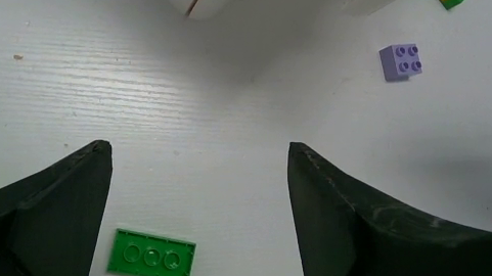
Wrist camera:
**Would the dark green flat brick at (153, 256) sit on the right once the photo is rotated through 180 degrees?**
yes

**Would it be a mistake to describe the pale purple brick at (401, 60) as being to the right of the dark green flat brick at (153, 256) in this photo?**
no

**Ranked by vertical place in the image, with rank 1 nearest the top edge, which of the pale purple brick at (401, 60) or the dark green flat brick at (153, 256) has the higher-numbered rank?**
the dark green flat brick

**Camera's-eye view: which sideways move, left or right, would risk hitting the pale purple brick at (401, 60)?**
right

